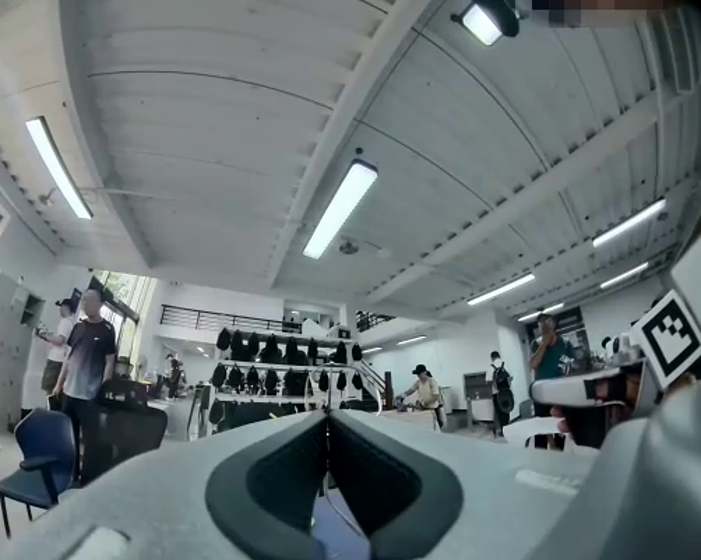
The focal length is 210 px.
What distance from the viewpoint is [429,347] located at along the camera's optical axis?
538.5 cm

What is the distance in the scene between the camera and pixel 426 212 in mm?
2262

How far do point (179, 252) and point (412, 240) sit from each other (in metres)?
3.235

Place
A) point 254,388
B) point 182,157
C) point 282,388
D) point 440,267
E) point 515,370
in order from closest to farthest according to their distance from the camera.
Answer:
1. point 182,157
2. point 254,388
3. point 282,388
4. point 440,267
5. point 515,370

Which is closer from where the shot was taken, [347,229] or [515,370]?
[347,229]

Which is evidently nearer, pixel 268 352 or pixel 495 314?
pixel 268 352

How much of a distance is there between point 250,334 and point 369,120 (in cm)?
245.6

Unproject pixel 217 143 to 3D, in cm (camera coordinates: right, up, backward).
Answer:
(-102.1, 112.9, -136.0)

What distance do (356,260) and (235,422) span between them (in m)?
2.486

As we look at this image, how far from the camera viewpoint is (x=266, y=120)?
1.295 m

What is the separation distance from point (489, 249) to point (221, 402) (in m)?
4.062

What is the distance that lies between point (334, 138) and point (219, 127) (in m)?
0.875

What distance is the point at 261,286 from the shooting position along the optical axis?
3.255 meters

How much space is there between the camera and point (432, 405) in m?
2.980

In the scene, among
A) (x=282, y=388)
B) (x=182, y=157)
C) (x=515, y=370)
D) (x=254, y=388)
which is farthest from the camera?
(x=515, y=370)

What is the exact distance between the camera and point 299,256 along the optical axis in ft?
9.413

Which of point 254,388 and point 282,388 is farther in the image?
point 282,388

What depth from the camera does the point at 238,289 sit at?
3.050 meters

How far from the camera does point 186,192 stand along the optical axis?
1688 mm

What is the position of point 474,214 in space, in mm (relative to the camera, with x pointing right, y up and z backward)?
(1419, 775, -2261)

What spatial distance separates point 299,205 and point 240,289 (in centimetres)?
194.9

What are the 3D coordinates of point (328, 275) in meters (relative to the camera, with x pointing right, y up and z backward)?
(-0.350, 0.072, -3.409)

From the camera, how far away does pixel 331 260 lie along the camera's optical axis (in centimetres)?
301.1
